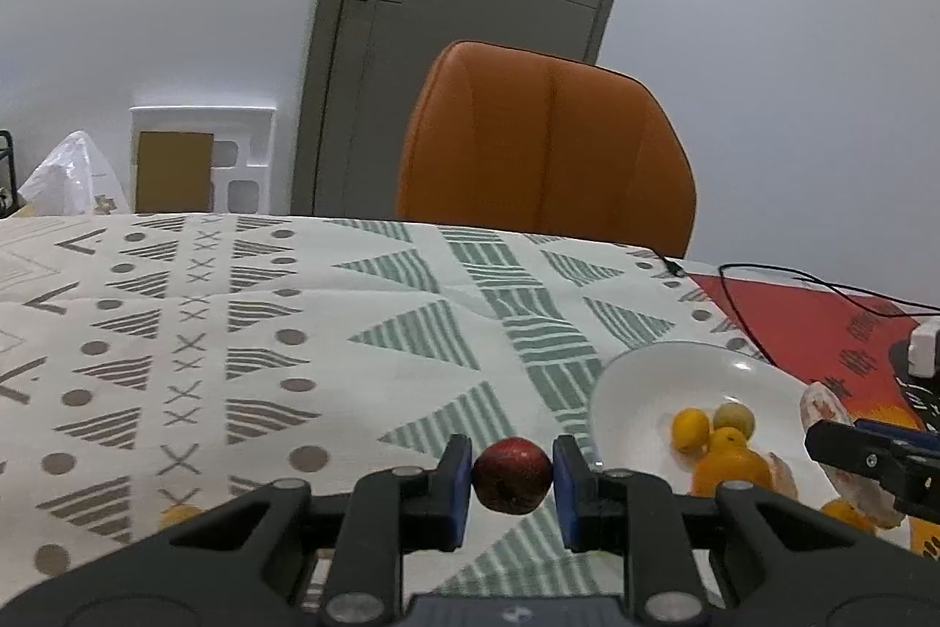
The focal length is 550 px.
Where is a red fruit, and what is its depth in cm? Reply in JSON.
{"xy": [514, 472], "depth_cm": 12.6}
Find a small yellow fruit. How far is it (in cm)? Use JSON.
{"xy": [689, 426], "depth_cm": 29.2}
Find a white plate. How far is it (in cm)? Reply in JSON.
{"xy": [636, 400], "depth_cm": 29.8}
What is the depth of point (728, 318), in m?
0.473
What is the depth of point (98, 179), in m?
1.126
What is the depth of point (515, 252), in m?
0.475
